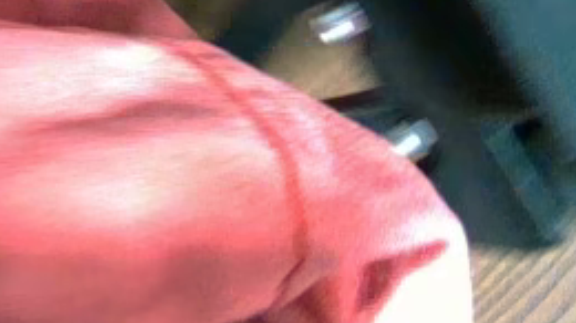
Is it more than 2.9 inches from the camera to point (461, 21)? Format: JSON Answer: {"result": true}
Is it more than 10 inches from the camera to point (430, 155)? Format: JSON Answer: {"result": false}
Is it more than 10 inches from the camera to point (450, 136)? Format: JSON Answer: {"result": false}
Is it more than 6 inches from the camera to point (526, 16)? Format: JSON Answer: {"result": false}
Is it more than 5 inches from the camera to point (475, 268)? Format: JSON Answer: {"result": true}
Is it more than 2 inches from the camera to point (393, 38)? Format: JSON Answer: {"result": true}
